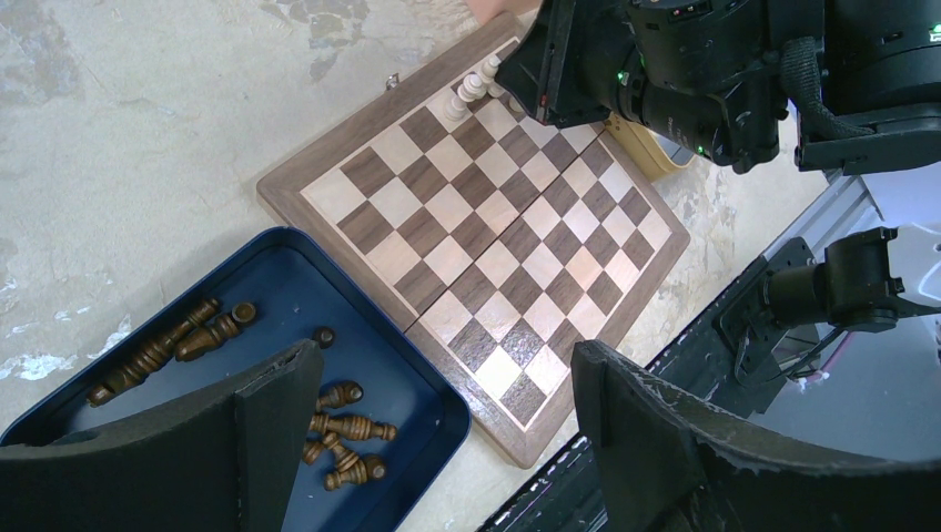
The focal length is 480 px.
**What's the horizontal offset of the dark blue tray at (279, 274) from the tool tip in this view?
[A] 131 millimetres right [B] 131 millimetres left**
[B]

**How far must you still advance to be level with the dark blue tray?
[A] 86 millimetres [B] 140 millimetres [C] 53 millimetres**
[B]

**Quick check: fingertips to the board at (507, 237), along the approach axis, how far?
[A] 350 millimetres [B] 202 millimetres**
[B]

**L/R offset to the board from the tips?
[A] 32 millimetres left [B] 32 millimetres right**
[B]

